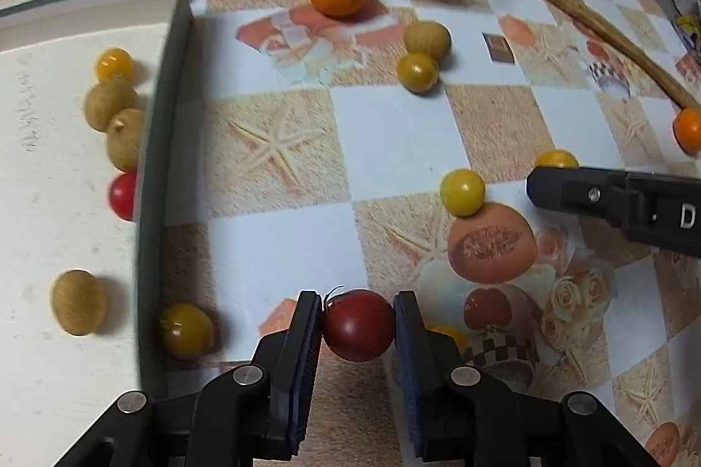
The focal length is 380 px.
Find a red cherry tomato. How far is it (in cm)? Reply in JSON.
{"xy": [359, 325], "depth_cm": 10.8}
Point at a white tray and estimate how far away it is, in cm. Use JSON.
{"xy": [43, 178], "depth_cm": 14.4}
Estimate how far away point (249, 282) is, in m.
0.156
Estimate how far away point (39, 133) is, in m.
0.149
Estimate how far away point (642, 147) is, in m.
0.236
